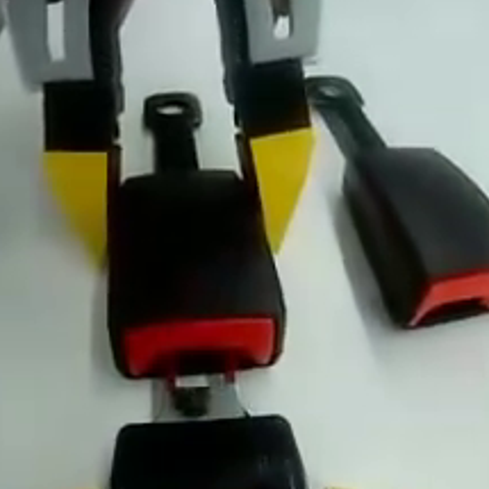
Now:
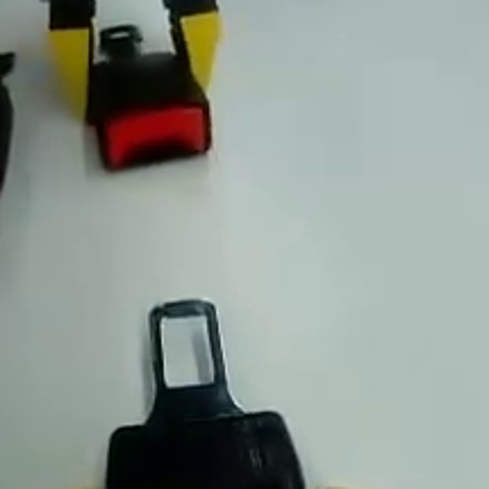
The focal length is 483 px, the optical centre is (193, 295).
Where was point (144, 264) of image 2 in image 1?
[479, 460]
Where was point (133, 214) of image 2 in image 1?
[453, 386]
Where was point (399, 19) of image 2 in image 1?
out of view
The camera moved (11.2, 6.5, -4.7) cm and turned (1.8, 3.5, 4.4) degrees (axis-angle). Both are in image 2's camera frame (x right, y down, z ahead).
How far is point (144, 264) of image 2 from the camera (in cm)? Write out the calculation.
Same point in image 1: (479, 460)
Lens distortion: too large to triangulate
Estimated depth ~ 18.8 cm
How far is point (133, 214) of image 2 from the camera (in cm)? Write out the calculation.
Same point in image 1: (453, 386)
Lens distortion: too large to triangulate
Estimated depth ~ 20.5 cm
